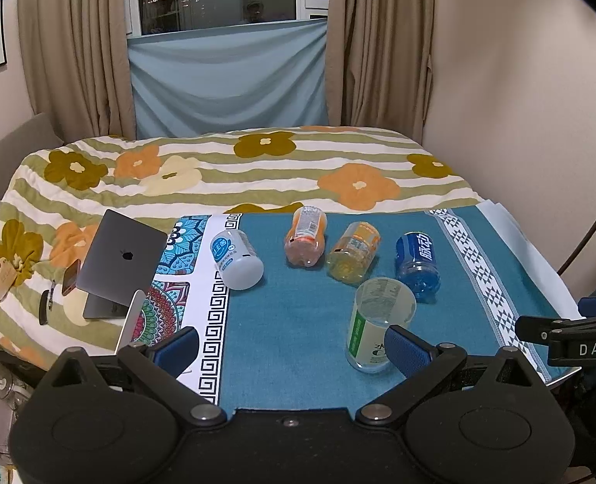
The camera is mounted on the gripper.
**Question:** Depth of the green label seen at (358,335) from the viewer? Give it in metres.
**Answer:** 0.27 metres.

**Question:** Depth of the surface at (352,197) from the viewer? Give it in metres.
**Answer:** 0.91 metres.

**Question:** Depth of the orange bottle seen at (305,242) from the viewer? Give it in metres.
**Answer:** 0.40 metres.

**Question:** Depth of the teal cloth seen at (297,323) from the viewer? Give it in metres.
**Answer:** 0.36 metres.

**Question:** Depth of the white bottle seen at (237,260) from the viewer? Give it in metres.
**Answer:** 0.37 metres.

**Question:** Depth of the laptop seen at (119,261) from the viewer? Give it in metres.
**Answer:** 0.61 metres.

